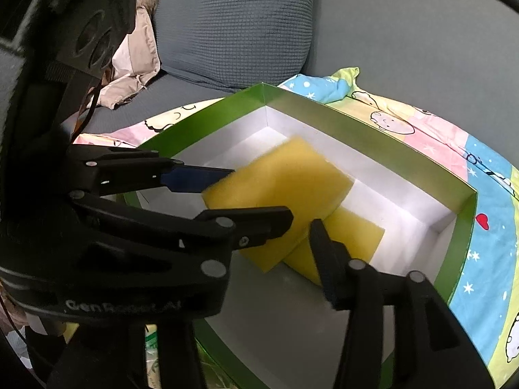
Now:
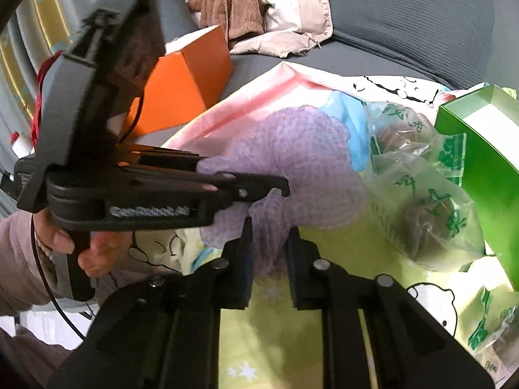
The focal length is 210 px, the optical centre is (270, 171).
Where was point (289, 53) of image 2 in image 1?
[115, 105]
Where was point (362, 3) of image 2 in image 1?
[173, 35]
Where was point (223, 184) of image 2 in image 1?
moved
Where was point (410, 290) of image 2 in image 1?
hidden
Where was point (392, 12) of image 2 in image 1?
[190, 38]
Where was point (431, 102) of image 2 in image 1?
hidden
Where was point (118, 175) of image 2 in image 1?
on the gripper
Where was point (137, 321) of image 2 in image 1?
on the gripper
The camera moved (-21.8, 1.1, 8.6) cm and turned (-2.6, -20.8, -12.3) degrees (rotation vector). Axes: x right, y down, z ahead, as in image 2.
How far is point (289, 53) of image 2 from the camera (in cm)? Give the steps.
In image 1: (115, 105)
Lens distortion: too large to triangulate
Estimated depth ~ 41.7 cm
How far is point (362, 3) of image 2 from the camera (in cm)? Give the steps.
In image 1: (173, 35)
Lens distortion: too large to triangulate
Estimated depth ~ 32.6 cm
